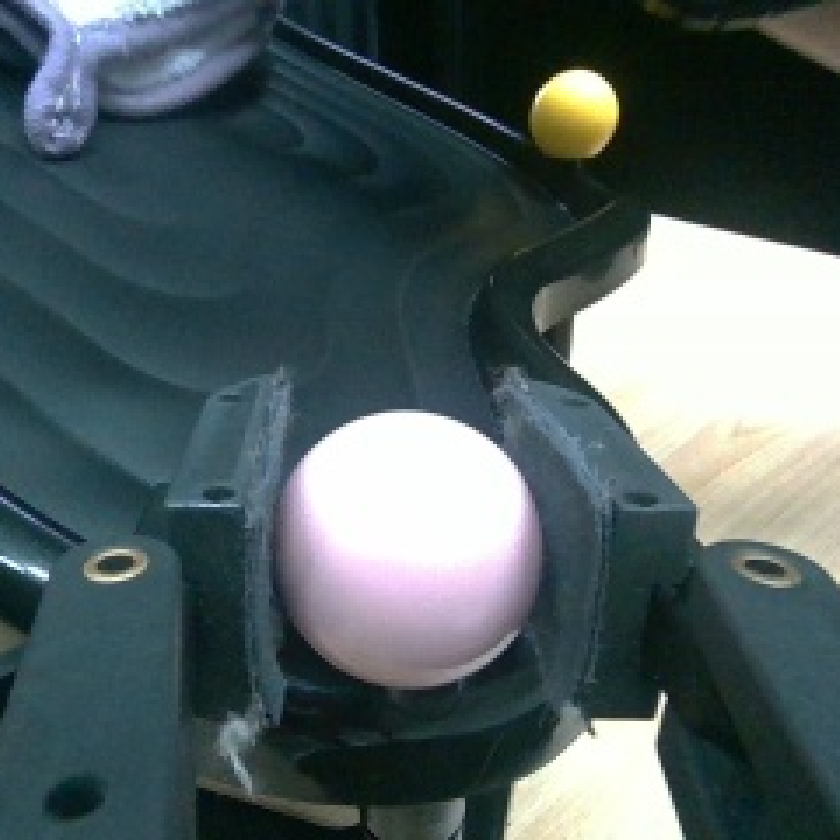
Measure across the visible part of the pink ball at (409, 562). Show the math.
Actual size ≈ 3.2 cm
Endpoints: (409, 414), (409, 687)
Size in the image = 687 − 414 = 273 px
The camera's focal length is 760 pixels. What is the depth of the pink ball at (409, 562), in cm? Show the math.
Depth = focal length × actual size / size in the image = 760 × 3.2 / 273 = 8.9 cm
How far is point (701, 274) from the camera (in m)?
0.48
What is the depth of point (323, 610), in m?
0.08
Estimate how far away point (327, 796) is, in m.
0.09
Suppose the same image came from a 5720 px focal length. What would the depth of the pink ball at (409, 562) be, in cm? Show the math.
Depth = focal length × actual size / size in the image = 5720 × 3.2 / 273 = 67.0 cm
